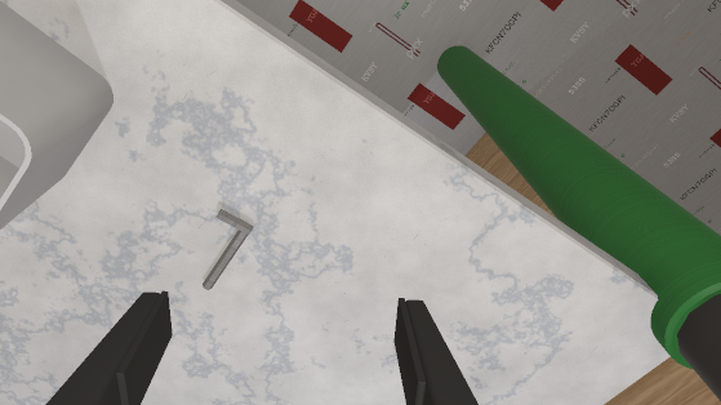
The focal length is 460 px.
**Question:** Which is closer to the hand's fingertips, the surface at (372, 375) or the surface at (256, 107)?
**Answer:** The surface at (256, 107)

**Question:** How far forward is the hex key at (231, 246), measured from the fingertips along where the gripper points?
**Answer:** 176 mm

**Question:** What movement along the gripper's own three axes takes its tips to the bin at (4, 85)?
**Answer:** Left: 140 mm / up: 48 mm / forward: 107 mm

**Question:** Relative to the TCP, is the hex key at (231, 246) off to the right?
**Answer:** No

**Question:** The surface at (227, 310) is on the left or the right of the end effector?
**Answer:** Left

**Question:** How far is the surface at (227, 310) from where the picture was taken?
**Answer:** 363 mm

